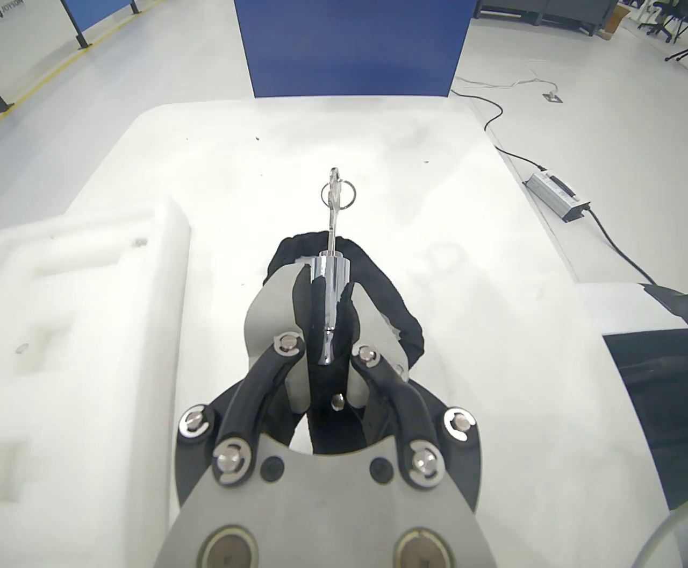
**Between the key @ (334, 199) and point (112, 65), which is further from where the shot was taken?**
point (112, 65)

**Between point (77, 73) and the lock @ (333, 271), which is further from where the shot was taken?**
point (77, 73)

**Between point (432, 186) and point (108, 439), which is further from where the shot was taken?**
point (432, 186)

**Between point (562, 222) and point (355, 382), which is further from where the shot was taken?**
point (562, 222)

